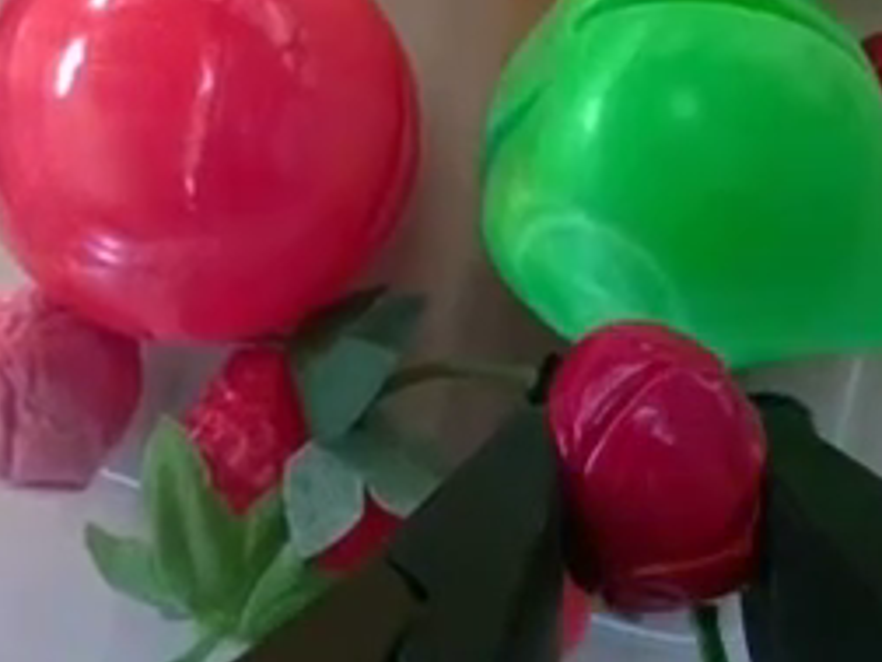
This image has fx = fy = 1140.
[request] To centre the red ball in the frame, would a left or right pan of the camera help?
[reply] left
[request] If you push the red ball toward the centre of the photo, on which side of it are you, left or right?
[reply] left
